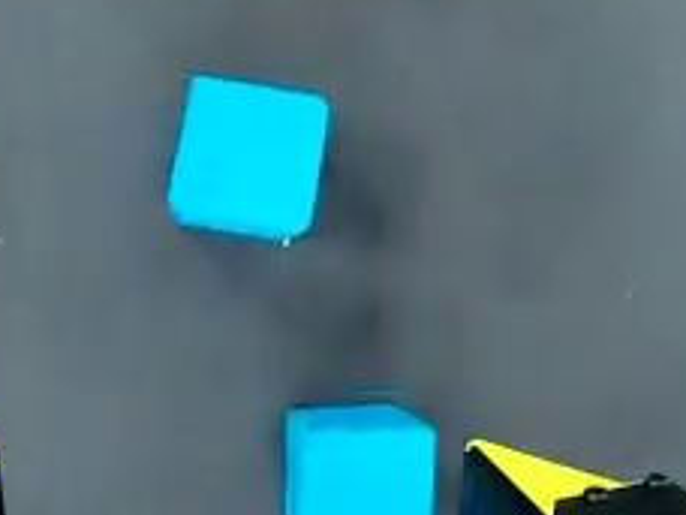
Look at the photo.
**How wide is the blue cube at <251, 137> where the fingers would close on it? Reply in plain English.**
The estimated width of the blue cube at <251, 137> is 0.030 m.

